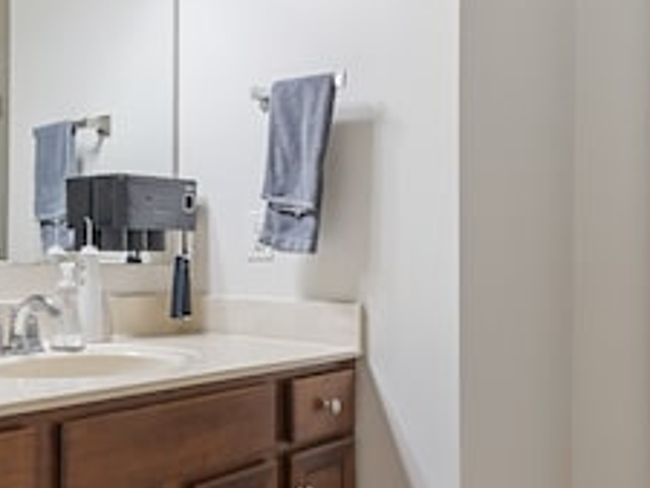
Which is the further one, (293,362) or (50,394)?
(293,362)

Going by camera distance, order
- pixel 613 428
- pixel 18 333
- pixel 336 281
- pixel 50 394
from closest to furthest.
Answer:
pixel 50 394
pixel 18 333
pixel 336 281
pixel 613 428

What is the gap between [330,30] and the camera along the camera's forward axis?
1.99 m

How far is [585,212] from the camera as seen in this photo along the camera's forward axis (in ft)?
8.10

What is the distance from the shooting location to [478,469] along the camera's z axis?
6.33ft

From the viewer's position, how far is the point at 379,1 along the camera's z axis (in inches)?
76.0

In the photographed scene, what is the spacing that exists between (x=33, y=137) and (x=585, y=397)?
1618 mm

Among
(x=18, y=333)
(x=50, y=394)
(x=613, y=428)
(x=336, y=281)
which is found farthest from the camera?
(x=613, y=428)

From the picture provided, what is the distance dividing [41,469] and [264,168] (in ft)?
3.49

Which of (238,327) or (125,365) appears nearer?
(125,365)

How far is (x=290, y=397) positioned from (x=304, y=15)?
913 millimetres

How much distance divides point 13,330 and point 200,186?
27.8 inches

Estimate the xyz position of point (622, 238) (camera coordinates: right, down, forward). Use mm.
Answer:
(733, -18, 2427)

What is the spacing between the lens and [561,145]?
2.39m

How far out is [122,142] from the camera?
6.94ft

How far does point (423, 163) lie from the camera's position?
188 centimetres

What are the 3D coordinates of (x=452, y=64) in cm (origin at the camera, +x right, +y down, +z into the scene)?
(24, -38, 185)

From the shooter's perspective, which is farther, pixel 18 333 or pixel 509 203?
pixel 509 203

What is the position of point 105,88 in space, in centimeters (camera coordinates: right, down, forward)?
(-58, -41, 208)

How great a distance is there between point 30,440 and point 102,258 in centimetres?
93

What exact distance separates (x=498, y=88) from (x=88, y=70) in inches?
38.6

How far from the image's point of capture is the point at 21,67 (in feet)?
6.06

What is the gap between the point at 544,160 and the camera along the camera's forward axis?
2282 mm
